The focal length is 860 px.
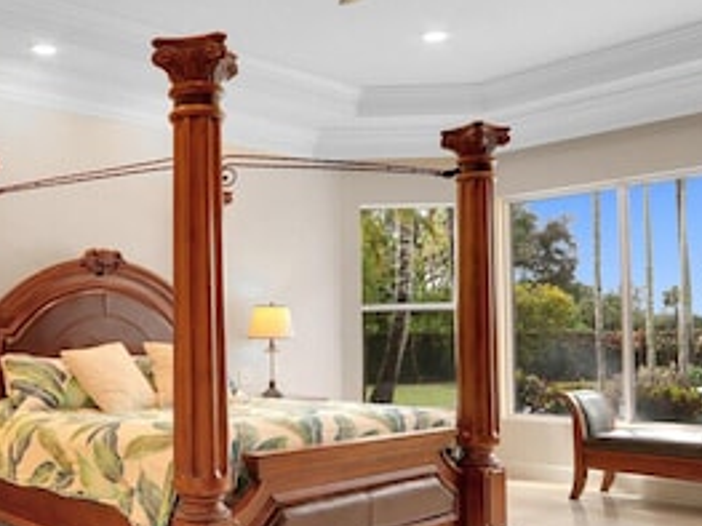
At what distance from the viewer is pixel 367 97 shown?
703cm

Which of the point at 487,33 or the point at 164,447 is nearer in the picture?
the point at 164,447

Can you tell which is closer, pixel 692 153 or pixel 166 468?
pixel 166 468

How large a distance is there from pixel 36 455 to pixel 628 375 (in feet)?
15.0

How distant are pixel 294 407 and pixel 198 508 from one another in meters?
1.34

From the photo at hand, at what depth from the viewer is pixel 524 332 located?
7363mm

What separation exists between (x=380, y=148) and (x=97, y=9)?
10.1ft

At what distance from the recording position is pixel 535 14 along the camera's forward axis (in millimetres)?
5526

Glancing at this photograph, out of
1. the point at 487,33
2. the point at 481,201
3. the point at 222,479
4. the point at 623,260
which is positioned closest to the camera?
the point at 222,479

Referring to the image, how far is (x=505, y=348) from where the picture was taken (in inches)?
291

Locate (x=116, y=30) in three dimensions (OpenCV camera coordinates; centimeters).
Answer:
(-144, -142, 514)

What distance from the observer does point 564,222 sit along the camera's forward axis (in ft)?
23.6

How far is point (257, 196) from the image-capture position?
680 cm

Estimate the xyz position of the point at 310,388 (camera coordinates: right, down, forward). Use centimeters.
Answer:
(-35, 103, 703)

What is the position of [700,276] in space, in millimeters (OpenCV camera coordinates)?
(2393, 107, 6557)

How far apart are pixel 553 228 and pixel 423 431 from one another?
3.41 metres

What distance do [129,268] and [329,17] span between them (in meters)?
2.02

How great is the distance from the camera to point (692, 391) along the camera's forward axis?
21.5ft

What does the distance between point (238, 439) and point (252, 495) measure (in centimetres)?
23

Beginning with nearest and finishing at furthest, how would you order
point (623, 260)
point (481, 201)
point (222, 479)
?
point (222, 479) < point (481, 201) < point (623, 260)

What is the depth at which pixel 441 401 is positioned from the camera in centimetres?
749

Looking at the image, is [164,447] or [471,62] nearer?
[164,447]

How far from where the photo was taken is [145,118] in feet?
19.5
